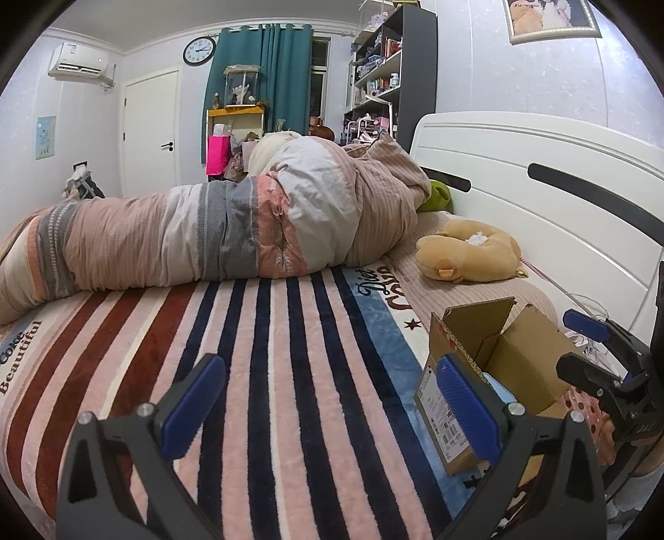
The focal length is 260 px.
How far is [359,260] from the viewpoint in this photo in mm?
726

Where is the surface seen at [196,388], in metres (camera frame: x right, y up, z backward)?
(-0.052, -0.041, -0.082)

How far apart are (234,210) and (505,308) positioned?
58.7 cm

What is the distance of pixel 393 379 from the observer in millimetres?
399

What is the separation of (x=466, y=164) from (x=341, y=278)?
30.06 inches

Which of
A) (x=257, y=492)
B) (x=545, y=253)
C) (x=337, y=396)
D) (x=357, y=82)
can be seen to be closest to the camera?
(x=257, y=492)

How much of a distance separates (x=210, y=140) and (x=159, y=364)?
248.5 centimetres

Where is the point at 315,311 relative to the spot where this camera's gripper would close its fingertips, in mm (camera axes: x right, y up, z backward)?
(-35, -33, -431)

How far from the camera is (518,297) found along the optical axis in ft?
1.42

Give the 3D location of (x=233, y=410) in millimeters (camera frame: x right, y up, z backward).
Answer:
(-143, -190, -321)

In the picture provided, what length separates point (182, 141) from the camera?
2.28m

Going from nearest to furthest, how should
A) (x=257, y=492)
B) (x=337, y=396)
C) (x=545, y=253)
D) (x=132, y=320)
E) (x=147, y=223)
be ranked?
(x=257, y=492) → (x=337, y=396) → (x=132, y=320) → (x=147, y=223) → (x=545, y=253)

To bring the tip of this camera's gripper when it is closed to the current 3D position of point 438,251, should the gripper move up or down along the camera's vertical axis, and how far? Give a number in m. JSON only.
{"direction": "up", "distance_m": 0.101}

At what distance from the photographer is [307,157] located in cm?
58.1

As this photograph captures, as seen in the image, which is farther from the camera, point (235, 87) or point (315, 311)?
point (235, 87)

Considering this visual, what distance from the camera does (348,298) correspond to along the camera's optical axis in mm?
614

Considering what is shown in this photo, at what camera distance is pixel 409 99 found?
1199 millimetres

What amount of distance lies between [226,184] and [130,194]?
9.820ft

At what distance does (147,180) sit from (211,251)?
2.95 m

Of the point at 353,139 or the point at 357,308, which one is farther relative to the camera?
the point at 353,139

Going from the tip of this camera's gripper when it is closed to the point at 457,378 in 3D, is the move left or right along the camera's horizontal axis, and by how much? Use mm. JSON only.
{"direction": "right", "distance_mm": 52}

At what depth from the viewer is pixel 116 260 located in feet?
1.50

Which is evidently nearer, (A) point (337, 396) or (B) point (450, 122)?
(A) point (337, 396)

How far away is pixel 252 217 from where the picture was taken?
1.889 ft

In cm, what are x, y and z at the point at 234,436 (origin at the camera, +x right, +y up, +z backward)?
(-13.2, -21.2, -28.2)

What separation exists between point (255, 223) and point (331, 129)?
2597 millimetres

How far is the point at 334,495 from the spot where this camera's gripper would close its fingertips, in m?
0.24
